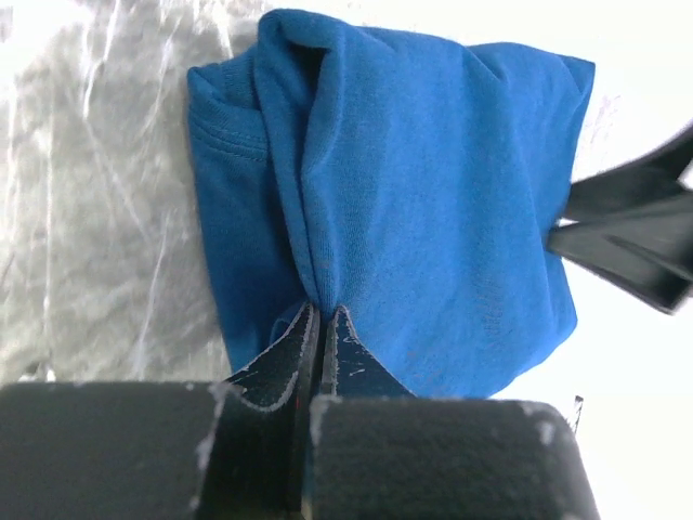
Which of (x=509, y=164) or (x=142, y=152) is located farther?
(x=509, y=164)

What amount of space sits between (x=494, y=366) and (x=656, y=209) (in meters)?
0.124

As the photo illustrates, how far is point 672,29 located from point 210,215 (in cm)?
57.1

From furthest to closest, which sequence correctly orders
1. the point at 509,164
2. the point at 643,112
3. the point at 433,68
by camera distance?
1. the point at 643,112
2. the point at 509,164
3. the point at 433,68

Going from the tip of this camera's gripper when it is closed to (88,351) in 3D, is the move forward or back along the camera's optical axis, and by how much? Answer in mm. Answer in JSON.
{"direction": "back", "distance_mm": 24}

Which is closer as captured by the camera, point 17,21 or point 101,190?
point 17,21

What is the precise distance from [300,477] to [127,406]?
1.63 inches

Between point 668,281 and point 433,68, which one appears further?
point 668,281

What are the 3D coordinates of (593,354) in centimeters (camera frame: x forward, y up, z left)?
(63.8, -14.0, -37.8)

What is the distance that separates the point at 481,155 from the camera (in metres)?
0.204

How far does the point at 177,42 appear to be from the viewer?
120mm

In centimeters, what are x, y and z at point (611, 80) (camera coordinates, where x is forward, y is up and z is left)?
(37.9, 16.5, -24.1)

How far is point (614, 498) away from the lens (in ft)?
2.306

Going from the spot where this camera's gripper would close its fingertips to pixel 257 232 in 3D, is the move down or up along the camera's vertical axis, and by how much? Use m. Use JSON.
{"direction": "up", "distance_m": 0.028}

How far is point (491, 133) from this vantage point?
0.670 feet

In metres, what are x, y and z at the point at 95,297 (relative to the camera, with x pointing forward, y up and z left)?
(0.123, -0.010, 0.073)

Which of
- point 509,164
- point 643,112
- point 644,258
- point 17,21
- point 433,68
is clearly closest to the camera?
point 17,21

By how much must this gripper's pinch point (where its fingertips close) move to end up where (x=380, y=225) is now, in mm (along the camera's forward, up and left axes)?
(7, 31, -19)

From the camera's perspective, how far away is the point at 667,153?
276 millimetres

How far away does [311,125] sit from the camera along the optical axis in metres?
0.130

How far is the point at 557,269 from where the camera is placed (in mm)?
265

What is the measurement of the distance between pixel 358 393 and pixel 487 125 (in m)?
0.170

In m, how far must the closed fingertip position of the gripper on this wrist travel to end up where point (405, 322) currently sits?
0.045

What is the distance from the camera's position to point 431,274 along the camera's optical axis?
18.5 centimetres

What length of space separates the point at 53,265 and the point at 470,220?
0.167 m

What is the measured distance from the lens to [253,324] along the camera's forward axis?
0.495ft

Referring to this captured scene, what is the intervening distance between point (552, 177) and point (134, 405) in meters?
0.279
